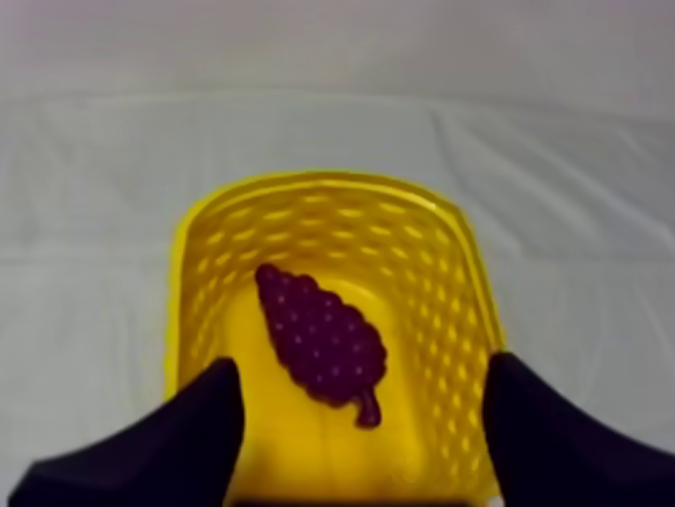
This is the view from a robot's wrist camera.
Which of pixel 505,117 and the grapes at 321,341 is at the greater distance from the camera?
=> pixel 505,117
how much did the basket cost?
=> i can't tell the price of the basket from a photo.
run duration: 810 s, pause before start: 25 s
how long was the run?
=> 810 s
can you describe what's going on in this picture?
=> a bunch of toy-looking grapes is lying in a plastic basket with a woven-style pattern on its sides. the basket sits on a pale, slightly creased surface. two dark gripper fingers reach in from the bottom corners.
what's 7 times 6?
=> it's 42
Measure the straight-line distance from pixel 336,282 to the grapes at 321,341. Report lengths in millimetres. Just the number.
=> 77
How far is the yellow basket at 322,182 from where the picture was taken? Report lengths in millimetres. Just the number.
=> 331
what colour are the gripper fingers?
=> the gripper fingers are black.
